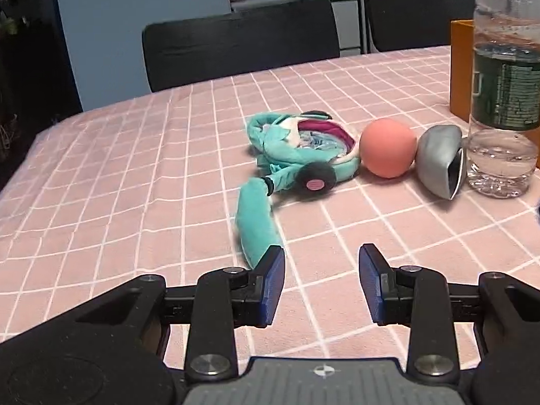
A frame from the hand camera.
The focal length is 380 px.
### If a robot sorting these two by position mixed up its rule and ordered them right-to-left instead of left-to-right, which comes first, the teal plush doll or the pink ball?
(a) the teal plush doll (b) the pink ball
(b)

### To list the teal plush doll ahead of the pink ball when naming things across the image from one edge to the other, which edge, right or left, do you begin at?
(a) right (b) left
(b)

